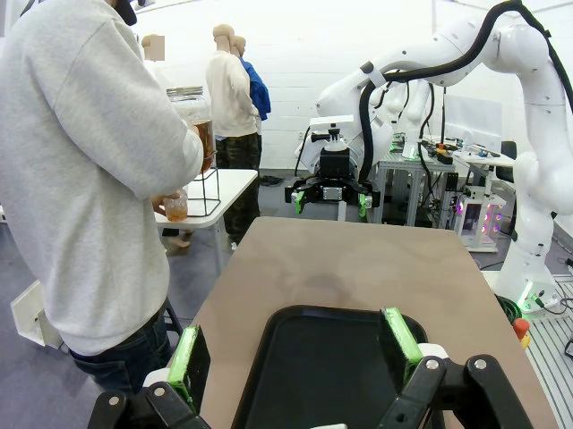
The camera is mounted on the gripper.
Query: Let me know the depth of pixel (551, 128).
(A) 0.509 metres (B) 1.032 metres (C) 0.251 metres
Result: (A)
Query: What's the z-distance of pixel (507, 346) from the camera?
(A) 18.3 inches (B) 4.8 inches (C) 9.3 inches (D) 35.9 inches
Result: (A)
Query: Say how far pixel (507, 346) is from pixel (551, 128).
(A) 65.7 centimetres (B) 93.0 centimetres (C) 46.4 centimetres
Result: (C)
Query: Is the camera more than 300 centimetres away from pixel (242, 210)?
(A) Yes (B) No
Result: (B)
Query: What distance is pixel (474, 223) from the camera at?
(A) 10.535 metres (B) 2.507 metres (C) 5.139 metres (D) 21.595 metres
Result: (B)
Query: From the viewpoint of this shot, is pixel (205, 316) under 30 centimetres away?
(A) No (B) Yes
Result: (A)
